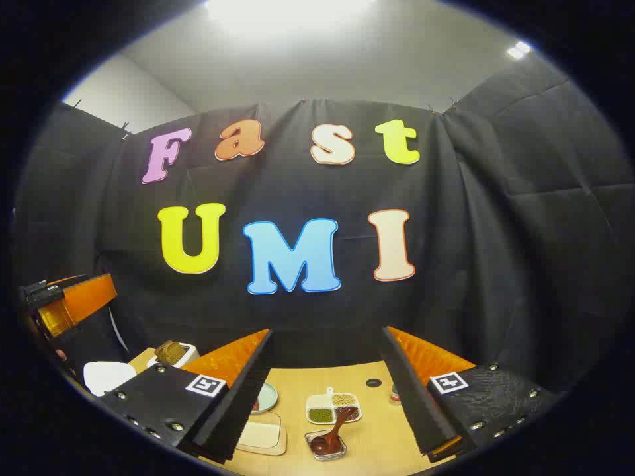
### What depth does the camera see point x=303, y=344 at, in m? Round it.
0.71

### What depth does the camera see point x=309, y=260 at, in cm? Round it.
74

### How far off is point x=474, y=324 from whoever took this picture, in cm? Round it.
58

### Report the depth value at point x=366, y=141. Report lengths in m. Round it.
0.81

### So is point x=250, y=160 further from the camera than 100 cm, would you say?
No.

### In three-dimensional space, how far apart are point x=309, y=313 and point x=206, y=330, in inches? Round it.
17

